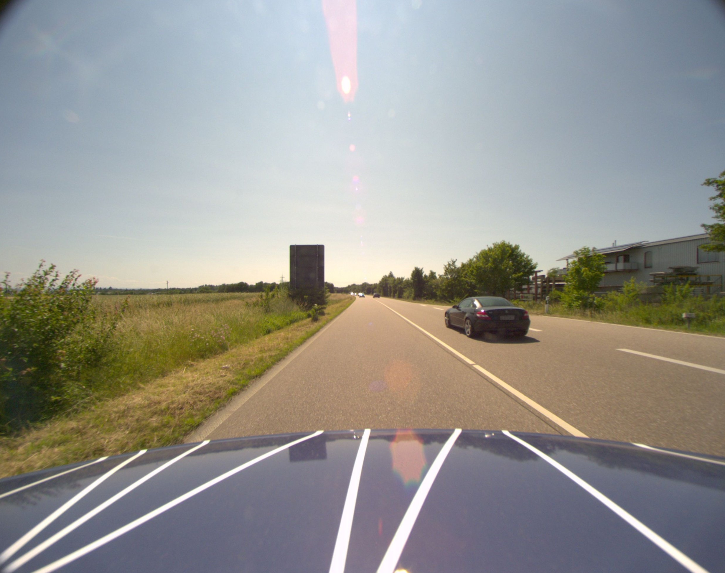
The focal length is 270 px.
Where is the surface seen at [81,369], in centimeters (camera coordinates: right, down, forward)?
(-481, 142, 466)

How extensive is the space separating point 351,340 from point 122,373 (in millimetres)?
5914

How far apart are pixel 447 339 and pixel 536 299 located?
34385 mm

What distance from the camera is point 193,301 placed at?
55.6 feet

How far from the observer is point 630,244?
135ft

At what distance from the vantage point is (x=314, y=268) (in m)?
21.4

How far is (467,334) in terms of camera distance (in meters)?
9.81

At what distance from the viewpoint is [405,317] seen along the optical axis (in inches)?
668

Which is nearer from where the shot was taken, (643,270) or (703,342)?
(703,342)

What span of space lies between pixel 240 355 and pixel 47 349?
4175 millimetres

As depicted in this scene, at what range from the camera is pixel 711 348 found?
21.4ft

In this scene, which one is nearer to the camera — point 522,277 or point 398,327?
point 398,327

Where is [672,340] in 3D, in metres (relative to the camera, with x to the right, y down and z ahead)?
(9.13, 1.60, 7.64)

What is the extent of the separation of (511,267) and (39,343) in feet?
100

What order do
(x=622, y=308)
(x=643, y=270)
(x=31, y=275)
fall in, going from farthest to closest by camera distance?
(x=643, y=270), (x=622, y=308), (x=31, y=275)

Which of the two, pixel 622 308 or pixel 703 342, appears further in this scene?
pixel 622 308

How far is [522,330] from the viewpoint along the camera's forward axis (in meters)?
5.62

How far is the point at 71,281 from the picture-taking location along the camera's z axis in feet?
15.3

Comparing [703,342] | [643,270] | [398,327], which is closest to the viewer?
[703,342]

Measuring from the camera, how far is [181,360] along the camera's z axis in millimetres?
6200

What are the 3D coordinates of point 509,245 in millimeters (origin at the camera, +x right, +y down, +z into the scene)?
(17188, -4718, 31095)

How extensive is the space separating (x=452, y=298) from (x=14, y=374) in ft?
124

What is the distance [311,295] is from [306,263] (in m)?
3.08
